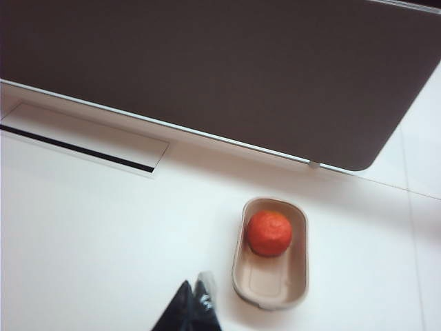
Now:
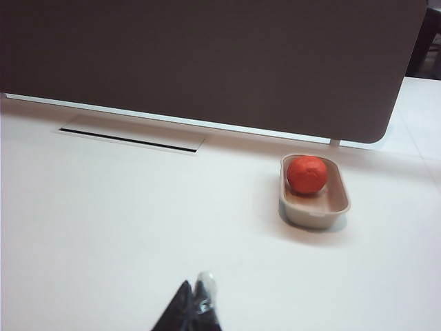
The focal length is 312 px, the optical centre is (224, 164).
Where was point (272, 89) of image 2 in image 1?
[245, 106]
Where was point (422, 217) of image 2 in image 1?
[389, 290]
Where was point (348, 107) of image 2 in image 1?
[333, 135]
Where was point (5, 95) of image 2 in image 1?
out of view
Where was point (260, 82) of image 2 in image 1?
[231, 96]
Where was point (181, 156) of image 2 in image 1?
[134, 178]
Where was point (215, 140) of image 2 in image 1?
[177, 151]
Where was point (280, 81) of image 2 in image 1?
[254, 98]
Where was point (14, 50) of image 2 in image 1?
out of view
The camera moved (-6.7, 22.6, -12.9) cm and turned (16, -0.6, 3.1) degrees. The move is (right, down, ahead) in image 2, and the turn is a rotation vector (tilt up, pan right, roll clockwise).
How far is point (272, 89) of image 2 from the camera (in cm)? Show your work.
Same point in image 1: (245, 106)
Lens distortion: small
Without the rotation = (245, 106) rotated by (-16, 0.6, -3.1) degrees = (247, 193)
Shift in y = 193 - 89 = 104 px
Pixels from centre = 193 - 164 = 29 px
Depth = (focal length × move down - pixels from centre × move ahead) / shift = (312 × 22.6 - 29 × (-12.9)) / 104 = (7051.2 - (-374.1)) / 104 = 7425.3 / 104 = 71.4 cm
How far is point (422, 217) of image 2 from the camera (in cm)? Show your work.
Same point in image 1: (389, 290)
Lens distortion: small
Without the rotation = (389, 290) rotated by (-16, 0.6, -3.1) degrees = (432, 397)
Shift in y = 397 - 217 = 180 px
Pixels from centre = 397 - 164 = 233 px
Depth = (focal length × move down - pixels from centre × move ahead) / shift = (312 × 22.6 - 233 × (-12.9)) / 180 = (7051.2 - (-3005.7)) / 180 = 10056.9 / 180 = 55.9 cm
